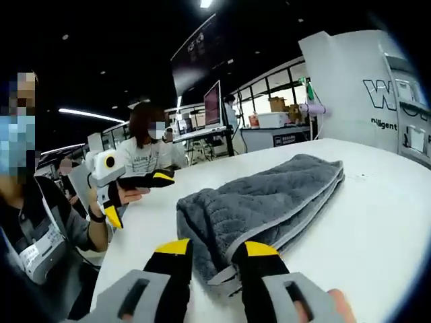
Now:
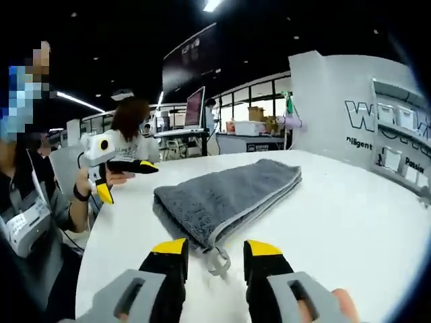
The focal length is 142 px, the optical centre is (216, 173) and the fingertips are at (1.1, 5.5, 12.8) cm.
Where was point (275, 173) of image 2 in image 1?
[314, 170]
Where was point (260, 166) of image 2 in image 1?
[297, 163]
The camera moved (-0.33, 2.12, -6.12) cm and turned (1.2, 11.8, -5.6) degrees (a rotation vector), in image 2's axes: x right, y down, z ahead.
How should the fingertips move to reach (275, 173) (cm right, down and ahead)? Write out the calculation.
In image 1: (314, 170)
Lens distortion: too large to triangulate
Estimated depth ≈ 32.4 cm
Right of the camera ≈ 14.2 cm
Down from the camera ≈ 0.0 cm
From the fingertips = (right, down, depth) − fingertips = (14.2, 0.0, 32.4) − (1.1, 5.5, 12.8) = (13.1, -5.5, 19.6) cm
Would the fingertips close on that exact spot? no
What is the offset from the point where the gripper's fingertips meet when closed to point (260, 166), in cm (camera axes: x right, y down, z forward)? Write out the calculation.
In image 1: (297, 163)
Lens distortion: too large to triangulate
Estimated depth ≈ 36.4 cm
Right of the camera ≈ 11.8 cm
Down from the camera ≈ -1.8 cm
From the fingertips = (right, down, depth) − fingertips = (11.8, -1.8, 36.4) − (1.1, 5.5, 12.8) = (10.7, -7.3, 23.6) cm
Would the fingertips close on that exact spot? no
